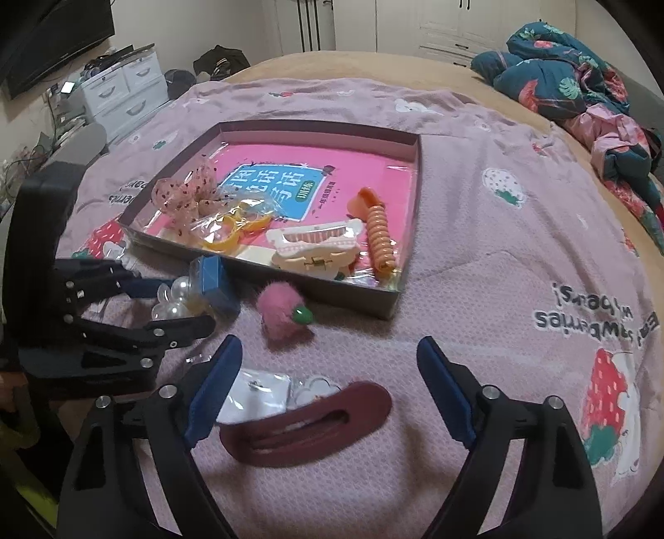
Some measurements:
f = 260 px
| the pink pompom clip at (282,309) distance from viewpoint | 15.4cm |
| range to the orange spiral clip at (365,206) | 22.0cm |
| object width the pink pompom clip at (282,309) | 2.9cm |
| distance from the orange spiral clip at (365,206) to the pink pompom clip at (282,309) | 12.1cm |
